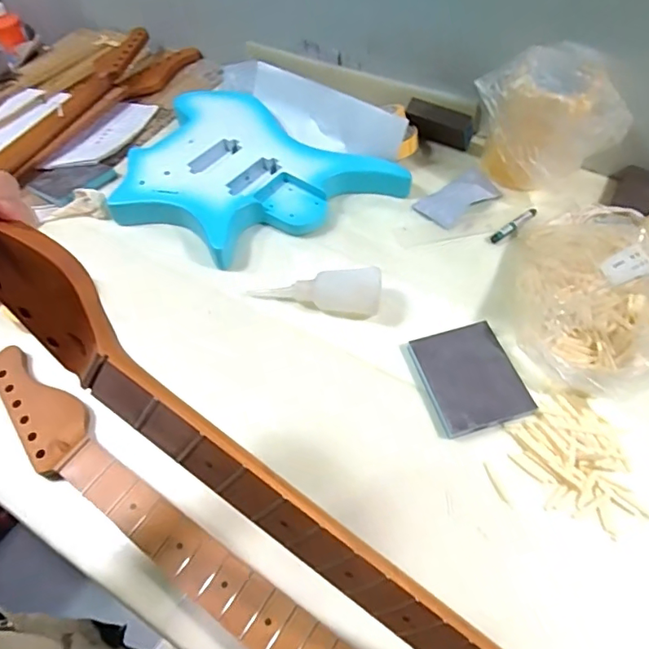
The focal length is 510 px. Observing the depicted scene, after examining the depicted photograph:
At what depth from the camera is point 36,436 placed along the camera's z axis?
53.6 cm

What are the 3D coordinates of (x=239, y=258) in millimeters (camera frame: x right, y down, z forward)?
(-117, -91, 698)

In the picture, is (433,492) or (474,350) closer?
(433,492)

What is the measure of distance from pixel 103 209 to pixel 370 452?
519mm

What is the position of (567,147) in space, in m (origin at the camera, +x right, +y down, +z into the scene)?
(0.304, -0.221, 0.637)

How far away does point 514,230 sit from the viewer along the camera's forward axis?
68.5 cm

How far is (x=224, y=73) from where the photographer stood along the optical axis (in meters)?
0.962

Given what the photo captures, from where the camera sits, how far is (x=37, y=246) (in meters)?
0.288

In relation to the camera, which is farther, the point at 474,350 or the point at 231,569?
the point at 474,350

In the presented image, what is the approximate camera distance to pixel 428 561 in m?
0.469

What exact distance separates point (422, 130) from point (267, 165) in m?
0.245

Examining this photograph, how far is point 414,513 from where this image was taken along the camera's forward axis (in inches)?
19.22

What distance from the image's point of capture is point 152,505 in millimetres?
482

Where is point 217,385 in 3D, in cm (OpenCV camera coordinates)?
(-12.8, 7.2, 60.9)

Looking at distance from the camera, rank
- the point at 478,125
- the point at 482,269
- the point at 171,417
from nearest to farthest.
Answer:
the point at 171,417 < the point at 482,269 < the point at 478,125

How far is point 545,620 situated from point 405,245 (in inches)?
17.72

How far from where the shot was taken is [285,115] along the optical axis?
83.3cm

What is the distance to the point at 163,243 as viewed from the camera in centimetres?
72.8

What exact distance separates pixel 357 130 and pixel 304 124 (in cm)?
9.9

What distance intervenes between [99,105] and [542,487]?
0.929 m

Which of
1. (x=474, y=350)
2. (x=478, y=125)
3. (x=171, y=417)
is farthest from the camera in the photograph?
(x=478, y=125)

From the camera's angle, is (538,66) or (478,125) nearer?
(538,66)

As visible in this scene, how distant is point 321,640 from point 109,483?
0.245m
